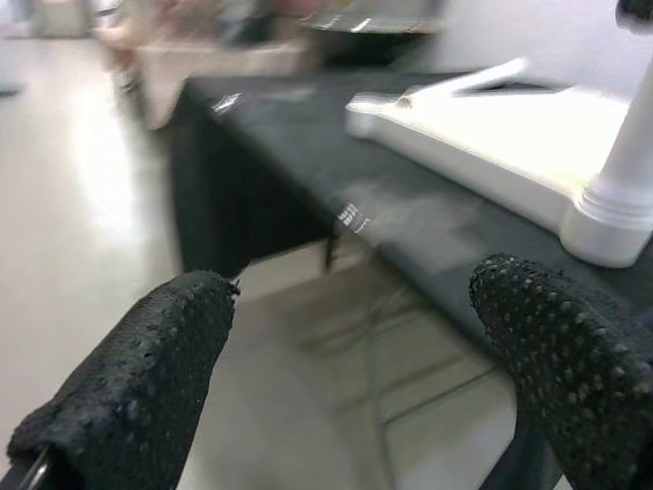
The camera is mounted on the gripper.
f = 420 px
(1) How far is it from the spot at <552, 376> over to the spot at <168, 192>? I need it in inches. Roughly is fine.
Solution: 35 inches.
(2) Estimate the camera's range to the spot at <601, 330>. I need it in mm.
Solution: 66 millimeters.
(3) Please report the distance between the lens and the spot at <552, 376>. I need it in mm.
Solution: 72 millimeters.
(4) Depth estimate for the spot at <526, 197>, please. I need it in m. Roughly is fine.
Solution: 0.35 meters.
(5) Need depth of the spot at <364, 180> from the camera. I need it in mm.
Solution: 388 millimeters.
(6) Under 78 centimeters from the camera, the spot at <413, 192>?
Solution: Yes.
